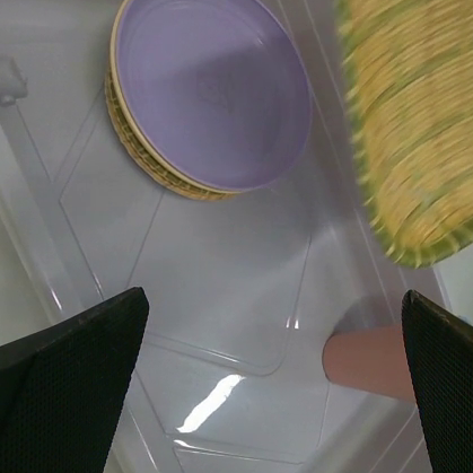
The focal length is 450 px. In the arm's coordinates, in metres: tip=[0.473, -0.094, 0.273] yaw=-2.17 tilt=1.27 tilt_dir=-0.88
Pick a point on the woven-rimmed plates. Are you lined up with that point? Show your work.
Woven-rimmed plates: at (142, 152)
Where the gripper would land if lowered straight down: (59, 336)
Offset right in the picture ~ 0.034 m
Offset up in the picture ~ 0.149 m
Picture right, in the arm's axes = (cos(yaw), sin(yaw)) = (cos(-2.17), sin(-2.17)) = (-0.564, -0.826)
Picture up, in the arm's axes = (-sin(yaw), cos(yaw)) = (0.826, -0.564)
Move = offset right * picture right + offset up * picture up = 0.034 * (-0.564, -0.826) + 0.149 * (0.826, -0.564) = (0.104, -0.112) m
Goal = tip + move = (0.473, -0.094) + (0.104, -0.112) = (0.577, -0.206) m
Distance to move = sqrt(0.104**2 + (-0.112)**2) = 0.153 m
Lined up (within 0.02 m)? 0.153 >= 0.02, so no
